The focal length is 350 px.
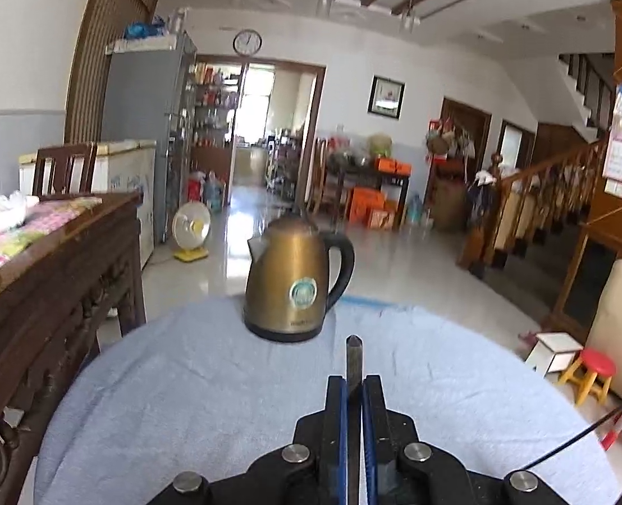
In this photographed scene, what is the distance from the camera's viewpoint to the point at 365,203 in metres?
4.26

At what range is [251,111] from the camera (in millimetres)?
4455

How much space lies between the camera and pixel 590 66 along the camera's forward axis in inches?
138.08

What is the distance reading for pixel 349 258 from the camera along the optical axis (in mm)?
678

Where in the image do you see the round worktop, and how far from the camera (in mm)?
[181, 389], 445 mm

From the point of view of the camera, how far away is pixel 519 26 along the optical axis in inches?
115.17

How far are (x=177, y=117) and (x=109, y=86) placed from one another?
2.392ft

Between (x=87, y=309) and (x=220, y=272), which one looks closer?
(x=87, y=309)

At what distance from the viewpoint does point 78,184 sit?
1.03 metres

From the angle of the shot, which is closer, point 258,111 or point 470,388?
point 470,388

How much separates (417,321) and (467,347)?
127mm

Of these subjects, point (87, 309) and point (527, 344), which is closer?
point (87, 309)

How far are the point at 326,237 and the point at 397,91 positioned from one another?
15.114ft

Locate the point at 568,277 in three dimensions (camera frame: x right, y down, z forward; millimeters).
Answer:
(1798, 120, 1928)

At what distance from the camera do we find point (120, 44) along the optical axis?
2.14 meters

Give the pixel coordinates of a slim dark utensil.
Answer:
(352,361)

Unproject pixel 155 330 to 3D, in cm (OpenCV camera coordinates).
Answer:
(-28.9, 13.4, 57.9)

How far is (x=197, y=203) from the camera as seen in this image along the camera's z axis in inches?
100.08

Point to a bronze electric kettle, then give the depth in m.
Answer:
[296,283], 0.574 m

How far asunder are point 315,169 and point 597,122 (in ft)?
15.10

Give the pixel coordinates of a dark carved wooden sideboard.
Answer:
(12, 316)
